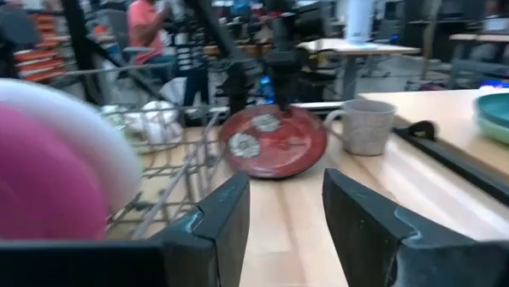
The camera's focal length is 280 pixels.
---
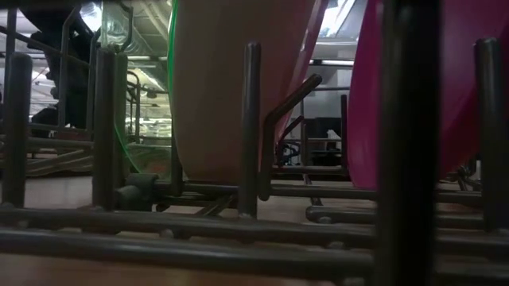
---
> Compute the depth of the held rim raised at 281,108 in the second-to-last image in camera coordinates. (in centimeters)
Measured from the camera, the held rim raised at 281,108 in the second-to-last image is 58.1cm away.
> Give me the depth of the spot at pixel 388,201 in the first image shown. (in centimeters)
The spot at pixel 388,201 in the first image shown appears at a camera distance of 7.5cm.
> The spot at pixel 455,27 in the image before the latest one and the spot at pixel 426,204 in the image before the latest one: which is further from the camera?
Of the spot at pixel 455,27 in the image before the latest one and the spot at pixel 426,204 in the image before the latest one, the one with the larger depth is the spot at pixel 455,27 in the image before the latest one.
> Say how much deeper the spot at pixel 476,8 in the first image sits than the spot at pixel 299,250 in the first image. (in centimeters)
From the camera, the spot at pixel 476,8 in the first image is more distant than the spot at pixel 299,250 in the first image by 278.3cm.
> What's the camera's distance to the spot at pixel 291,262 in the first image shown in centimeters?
The distance between the lens and the spot at pixel 291,262 in the first image shown is 30.5cm.
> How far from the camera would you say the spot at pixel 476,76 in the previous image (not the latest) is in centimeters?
The camera sees the spot at pixel 476,76 in the previous image (not the latest) at a depth of 265.5cm.
